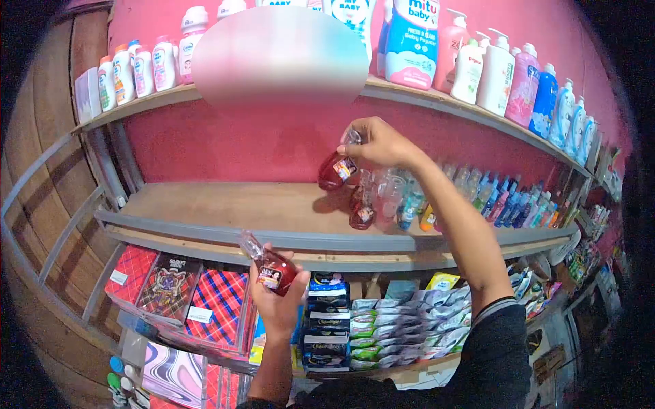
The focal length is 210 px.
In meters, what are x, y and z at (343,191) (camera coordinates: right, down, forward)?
(0.074, -0.038, 0.635)

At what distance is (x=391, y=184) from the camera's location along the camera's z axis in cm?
45.9

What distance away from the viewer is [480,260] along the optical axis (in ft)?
0.756

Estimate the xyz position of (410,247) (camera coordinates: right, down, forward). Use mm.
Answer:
(191, 90, 398)

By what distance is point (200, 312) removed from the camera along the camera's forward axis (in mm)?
499

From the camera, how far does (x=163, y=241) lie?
42.7cm

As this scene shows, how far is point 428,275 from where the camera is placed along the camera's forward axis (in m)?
0.716

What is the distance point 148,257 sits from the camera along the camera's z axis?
556 mm

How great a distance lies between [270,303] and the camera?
278 mm

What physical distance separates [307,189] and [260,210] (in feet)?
0.503

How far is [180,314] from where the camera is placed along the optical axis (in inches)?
17.32

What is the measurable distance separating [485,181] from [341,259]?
20.00 inches

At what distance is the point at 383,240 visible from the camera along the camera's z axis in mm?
397

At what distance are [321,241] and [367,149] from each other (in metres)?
0.195

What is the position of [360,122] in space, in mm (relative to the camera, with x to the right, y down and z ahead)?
(70, -137, 330)
